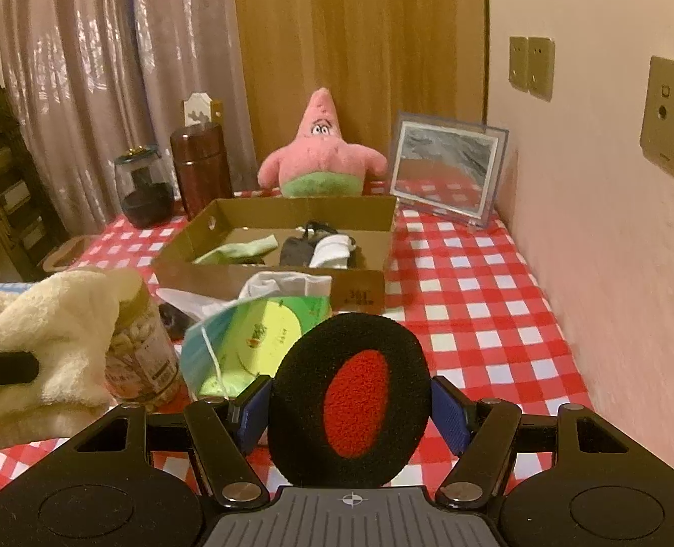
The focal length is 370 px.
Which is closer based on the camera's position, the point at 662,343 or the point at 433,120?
the point at 662,343

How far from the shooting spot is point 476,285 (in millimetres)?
498

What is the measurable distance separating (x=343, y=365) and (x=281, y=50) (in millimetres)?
734

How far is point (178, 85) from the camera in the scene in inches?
59.35

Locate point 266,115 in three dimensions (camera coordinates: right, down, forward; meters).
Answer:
(-0.155, -0.343, 0.758)

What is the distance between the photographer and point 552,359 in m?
0.371

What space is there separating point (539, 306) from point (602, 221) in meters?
0.159

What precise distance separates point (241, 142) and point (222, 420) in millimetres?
1633

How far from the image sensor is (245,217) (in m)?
0.681

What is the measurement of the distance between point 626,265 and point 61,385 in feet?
1.483

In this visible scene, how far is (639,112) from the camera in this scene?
0.750ft

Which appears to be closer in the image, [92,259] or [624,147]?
[624,147]

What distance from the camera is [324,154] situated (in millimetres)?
655

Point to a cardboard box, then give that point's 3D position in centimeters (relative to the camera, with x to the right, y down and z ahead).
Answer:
(272, 247), at (-10.7, -4.4, 62.1)

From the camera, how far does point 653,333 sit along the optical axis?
0.764 feet

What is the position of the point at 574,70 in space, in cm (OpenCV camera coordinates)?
(27.4, -24.4, 33.2)

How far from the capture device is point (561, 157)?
404 millimetres

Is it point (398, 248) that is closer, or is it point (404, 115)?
point (398, 248)
